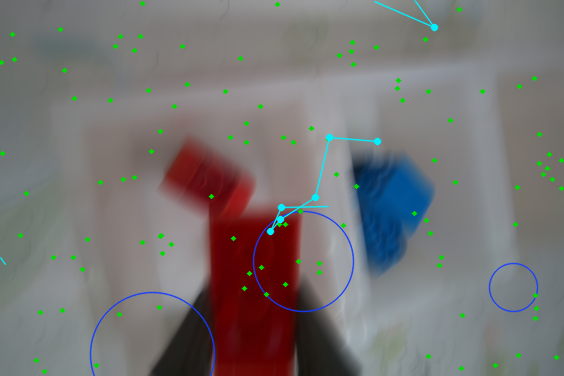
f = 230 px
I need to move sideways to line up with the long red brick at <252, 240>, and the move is 1 mm left.
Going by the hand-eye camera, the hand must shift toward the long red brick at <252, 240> up.
